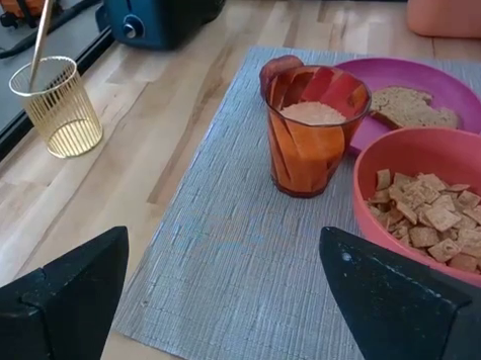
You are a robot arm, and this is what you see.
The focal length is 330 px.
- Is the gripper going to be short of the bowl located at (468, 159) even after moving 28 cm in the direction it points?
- Nope.
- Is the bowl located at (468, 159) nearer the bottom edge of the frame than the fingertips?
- Nope.
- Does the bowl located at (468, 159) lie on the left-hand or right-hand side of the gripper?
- Right, judging by the image.
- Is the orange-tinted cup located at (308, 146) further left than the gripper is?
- Nope.
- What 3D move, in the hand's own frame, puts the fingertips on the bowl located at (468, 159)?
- Shift 23.8 cm to the right, 2.5 cm down and 19.0 cm forward.
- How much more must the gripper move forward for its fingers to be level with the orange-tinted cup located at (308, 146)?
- Something like 18.0 cm.
